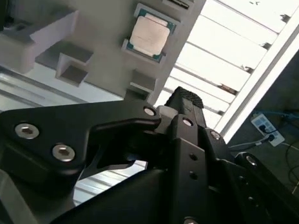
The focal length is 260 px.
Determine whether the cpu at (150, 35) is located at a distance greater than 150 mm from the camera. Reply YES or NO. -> YES
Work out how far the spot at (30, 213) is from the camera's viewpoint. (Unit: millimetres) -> Approximately 68 mm
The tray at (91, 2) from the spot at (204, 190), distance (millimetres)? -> Approximately 307 mm
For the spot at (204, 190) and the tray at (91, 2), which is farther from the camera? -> The tray at (91, 2)
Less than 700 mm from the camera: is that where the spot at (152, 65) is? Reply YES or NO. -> YES
